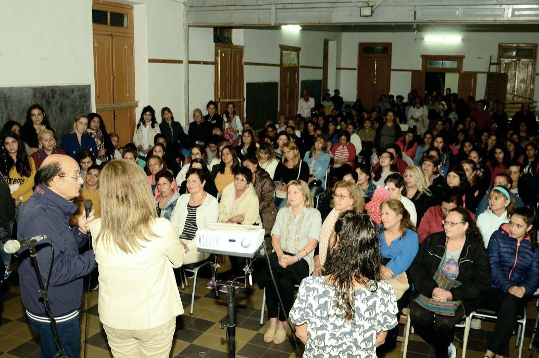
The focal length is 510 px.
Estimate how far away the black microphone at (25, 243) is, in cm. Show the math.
Opposite edges: (3, 245), (48, 238)
Real size parallel to the image plane ≈ 17.3 cm
Size in pixels = √((48 - 3)² + (245 - 238)²) = 46 px
Distance from the camera = focal length × real size / size in pixels = 510 × 17.3 / 46 = 191.8 cm
